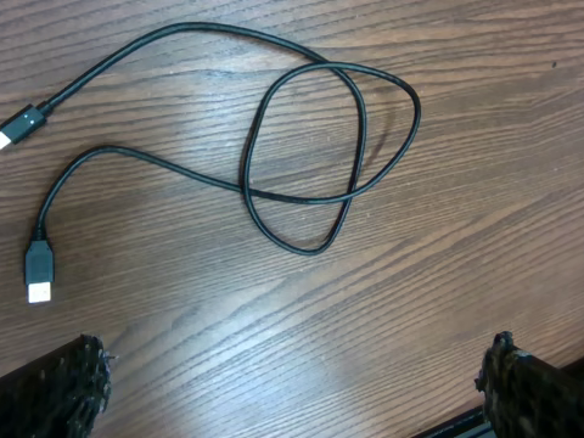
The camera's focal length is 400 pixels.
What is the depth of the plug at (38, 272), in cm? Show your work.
Actual span ~ 4.0 cm
Edges: (38, 240), (38, 302)
Span in pixels = 302 - 240 = 62 px
Distance = focal length * actual span / span in pixels = 400 * 4.0 / 62 = 25.8 cm
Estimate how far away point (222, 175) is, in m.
0.275
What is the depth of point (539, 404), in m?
0.077
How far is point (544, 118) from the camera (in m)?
0.350
